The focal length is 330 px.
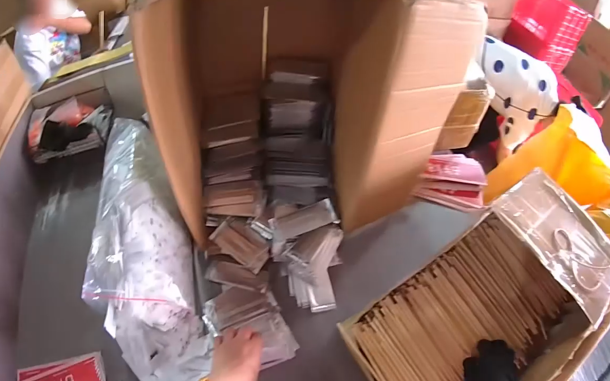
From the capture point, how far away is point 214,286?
58.1 centimetres

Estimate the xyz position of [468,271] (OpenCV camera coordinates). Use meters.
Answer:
(0.315, 0.155, 0.558)

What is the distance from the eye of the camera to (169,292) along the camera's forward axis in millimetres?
470

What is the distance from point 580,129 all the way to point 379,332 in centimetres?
61.9

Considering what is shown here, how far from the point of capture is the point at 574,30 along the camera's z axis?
4.682 ft

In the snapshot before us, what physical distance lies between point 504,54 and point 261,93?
1049 mm

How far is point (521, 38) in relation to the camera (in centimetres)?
159.4

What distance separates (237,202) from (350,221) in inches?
9.02

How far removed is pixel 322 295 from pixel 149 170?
0.397m

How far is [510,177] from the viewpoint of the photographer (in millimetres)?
789

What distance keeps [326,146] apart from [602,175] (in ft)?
2.211

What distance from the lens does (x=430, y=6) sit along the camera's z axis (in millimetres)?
293

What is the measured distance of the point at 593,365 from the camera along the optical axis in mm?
485

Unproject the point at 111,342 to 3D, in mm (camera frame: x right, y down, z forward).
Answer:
(-368, 265, 470)

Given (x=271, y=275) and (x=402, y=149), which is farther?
(x=271, y=275)

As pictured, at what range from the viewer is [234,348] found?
1.437 ft

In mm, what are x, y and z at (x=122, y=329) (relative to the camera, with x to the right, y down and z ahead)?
(-325, 228, 459)

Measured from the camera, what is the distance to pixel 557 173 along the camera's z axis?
619 millimetres

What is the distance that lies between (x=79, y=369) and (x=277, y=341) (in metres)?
0.474
